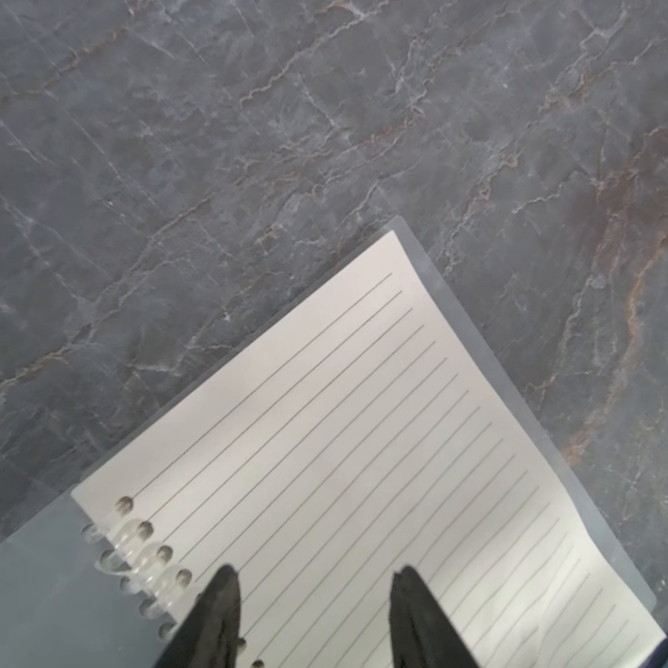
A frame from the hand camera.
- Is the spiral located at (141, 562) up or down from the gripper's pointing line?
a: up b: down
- b: down
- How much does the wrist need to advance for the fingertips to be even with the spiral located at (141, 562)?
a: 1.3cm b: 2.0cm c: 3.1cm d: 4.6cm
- c: 3.1cm
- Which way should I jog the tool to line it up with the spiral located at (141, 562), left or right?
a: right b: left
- b: left
